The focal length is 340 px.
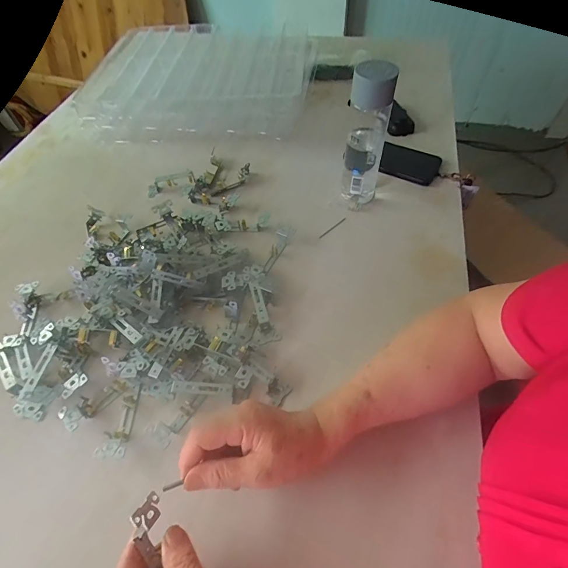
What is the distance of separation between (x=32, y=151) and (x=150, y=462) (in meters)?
0.700

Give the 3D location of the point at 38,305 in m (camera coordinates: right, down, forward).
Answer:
(-0.355, 0.031, 0.496)

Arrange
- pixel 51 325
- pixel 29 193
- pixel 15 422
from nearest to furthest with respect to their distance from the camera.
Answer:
pixel 15 422 < pixel 51 325 < pixel 29 193

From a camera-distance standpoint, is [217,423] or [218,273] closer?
[217,423]

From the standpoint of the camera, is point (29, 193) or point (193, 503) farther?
point (29, 193)

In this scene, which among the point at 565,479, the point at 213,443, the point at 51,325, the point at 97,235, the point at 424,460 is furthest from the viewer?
the point at 97,235

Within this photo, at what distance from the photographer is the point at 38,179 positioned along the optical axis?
658 millimetres

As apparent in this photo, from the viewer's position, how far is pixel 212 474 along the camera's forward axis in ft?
0.985

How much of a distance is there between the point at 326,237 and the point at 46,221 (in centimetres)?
50.4

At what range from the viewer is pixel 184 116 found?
67.5 centimetres

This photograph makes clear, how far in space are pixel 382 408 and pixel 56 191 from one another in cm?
66.8

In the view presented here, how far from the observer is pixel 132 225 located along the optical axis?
56.9cm

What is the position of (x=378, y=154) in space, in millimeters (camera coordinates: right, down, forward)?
(158, -218, 576)

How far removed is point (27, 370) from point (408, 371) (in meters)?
0.446

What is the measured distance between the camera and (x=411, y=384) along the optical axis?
1.145 ft

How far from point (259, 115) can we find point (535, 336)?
55.5 cm

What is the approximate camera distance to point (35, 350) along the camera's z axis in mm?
433

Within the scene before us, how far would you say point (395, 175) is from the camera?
61.4cm

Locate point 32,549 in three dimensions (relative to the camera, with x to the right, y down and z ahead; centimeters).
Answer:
(-25.5, 27.0, 34.9)

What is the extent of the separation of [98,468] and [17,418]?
122mm

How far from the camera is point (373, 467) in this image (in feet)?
1.215

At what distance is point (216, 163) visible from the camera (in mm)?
648
